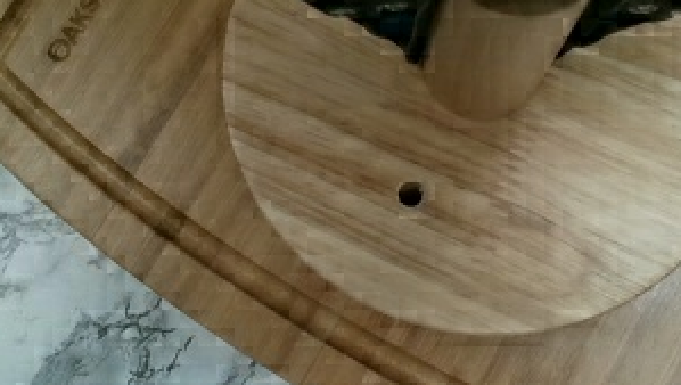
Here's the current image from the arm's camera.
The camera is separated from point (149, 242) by 8.8 inches.
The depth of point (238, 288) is 8.6 inches.
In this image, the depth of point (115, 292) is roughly 9.5 inches.
